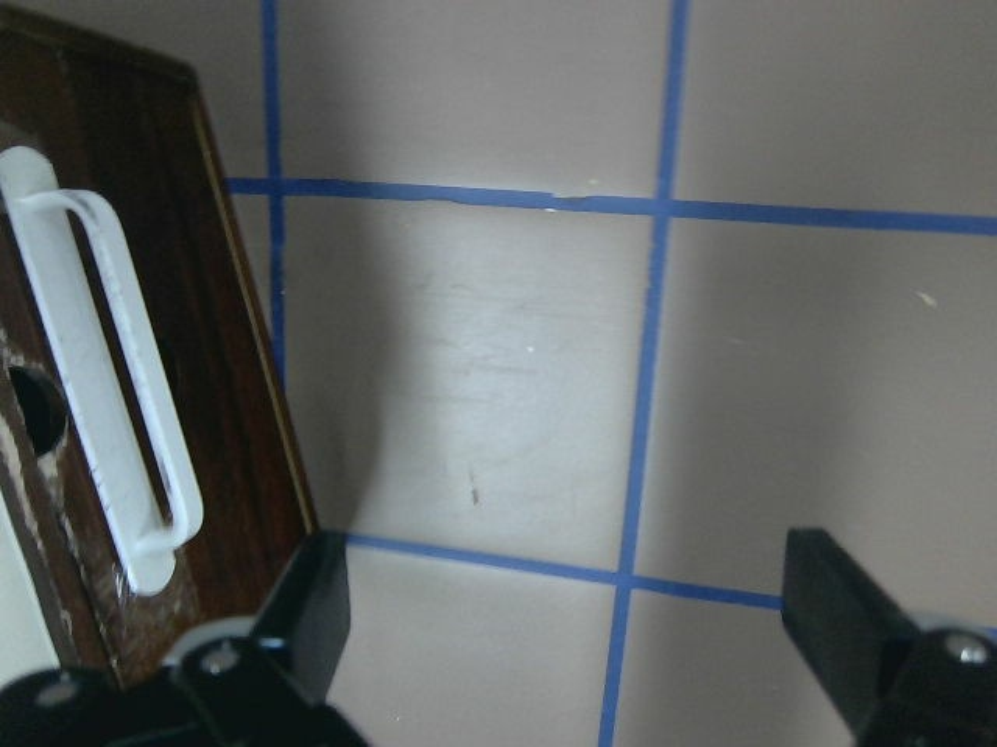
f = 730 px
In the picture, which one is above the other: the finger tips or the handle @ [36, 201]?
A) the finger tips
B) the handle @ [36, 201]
B)
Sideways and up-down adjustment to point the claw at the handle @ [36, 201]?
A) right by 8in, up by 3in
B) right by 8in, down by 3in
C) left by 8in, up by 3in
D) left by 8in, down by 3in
C)
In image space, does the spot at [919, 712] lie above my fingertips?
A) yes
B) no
B)
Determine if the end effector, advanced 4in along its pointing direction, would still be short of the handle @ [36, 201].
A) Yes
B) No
A)
